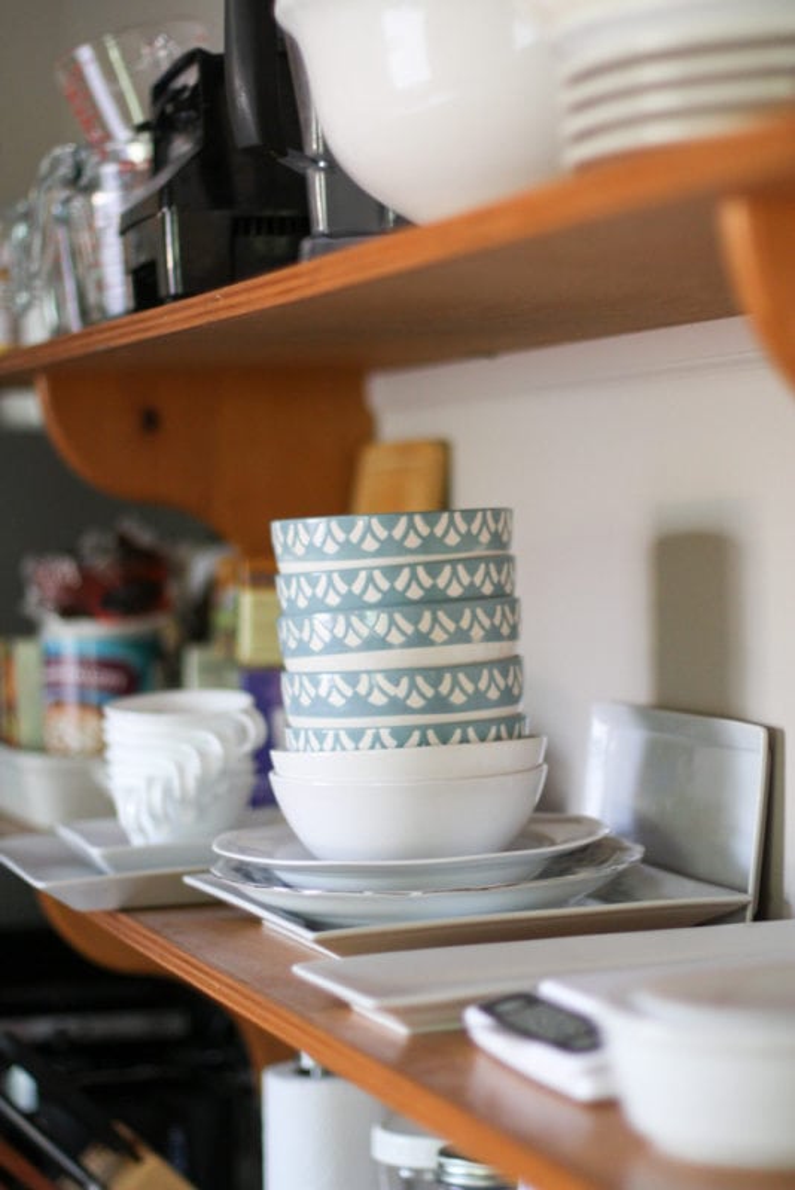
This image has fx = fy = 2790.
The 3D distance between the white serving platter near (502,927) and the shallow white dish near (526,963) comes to 0.1 m.
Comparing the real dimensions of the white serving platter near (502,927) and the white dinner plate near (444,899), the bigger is the white serving platter.
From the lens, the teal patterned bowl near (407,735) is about 1.7 m away.
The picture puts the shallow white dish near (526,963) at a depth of 1.5 m.
